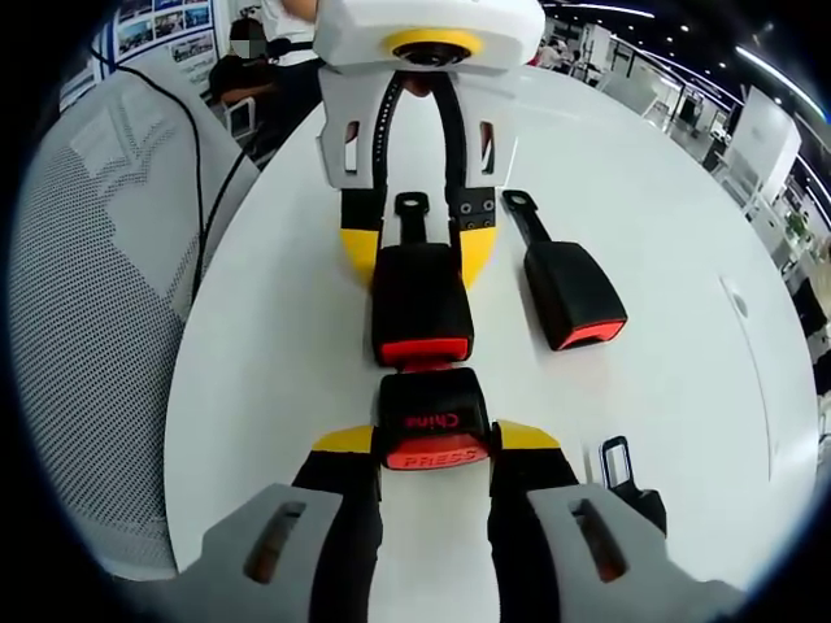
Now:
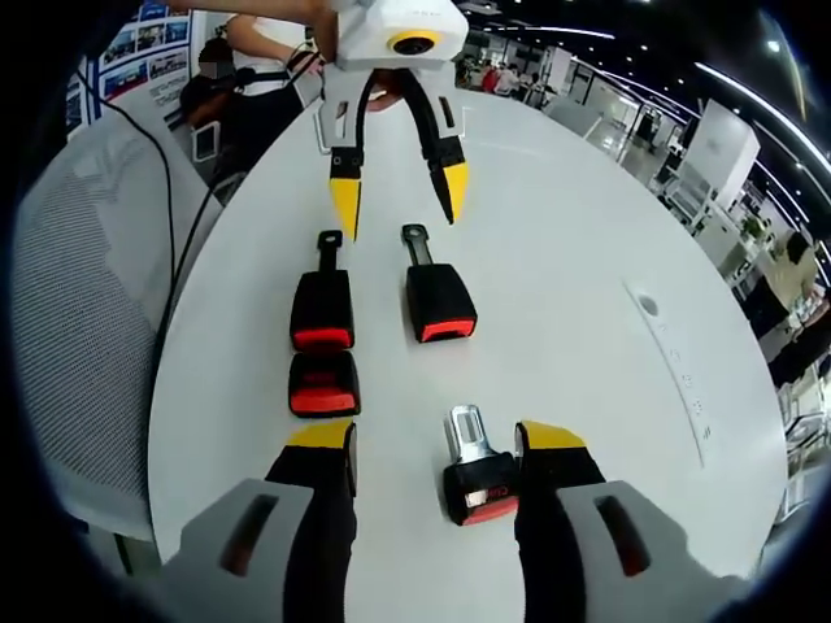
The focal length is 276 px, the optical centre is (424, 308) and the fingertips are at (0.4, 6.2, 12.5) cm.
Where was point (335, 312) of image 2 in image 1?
[444, 310]
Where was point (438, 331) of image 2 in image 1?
[584, 336]
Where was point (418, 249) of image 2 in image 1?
[529, 221]
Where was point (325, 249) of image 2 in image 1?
[406, 216]
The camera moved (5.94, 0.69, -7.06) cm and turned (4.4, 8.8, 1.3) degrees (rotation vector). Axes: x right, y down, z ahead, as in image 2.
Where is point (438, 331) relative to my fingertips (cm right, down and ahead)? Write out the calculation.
Same point in image 1: (584, 336)
Lens distortion: too large to triangulate
Estimated depth ≈ 22.3 cm
Right of the camera = (x - centre x) × depth / focal length = (438 - 424) × 22.3 / 276 = 1.1 cm
Down from the camera = (y - centre y) × depth / focal length = (331 - 308) × 22.3 / 276 = 1.9 cm
From the fingertips = (right, down, depth) - fingertips = (1.1, 1.9, 22.3) - (0.4, 6.2, 12.5) = (0.7, -4.3, 9.8) cm
Would closing now pinch that exact spot? no
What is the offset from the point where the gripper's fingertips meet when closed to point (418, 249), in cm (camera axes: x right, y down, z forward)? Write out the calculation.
Same point in image 1: (529, 221)
Lens distortion: too large to triangulate
Estimated depth ≈ 28.9 cm
Right of the camera = (x - centre x) × depth / focal length = (418 - 424) × 28.9 / 276 = -0.6 cm
Down from the camera = (y - centre y) × depth / focal length = (249 - 308) × 28.9 / 276 = -6.2 cm
From the fingertips = (right, down, depth) - fingertips = (-0.6, -6.2, 28.9) - (0.4, 6.2, 12.5) = (-1.0, -12.4, 16.4) cm
Would closing now pinch that exact spot? no
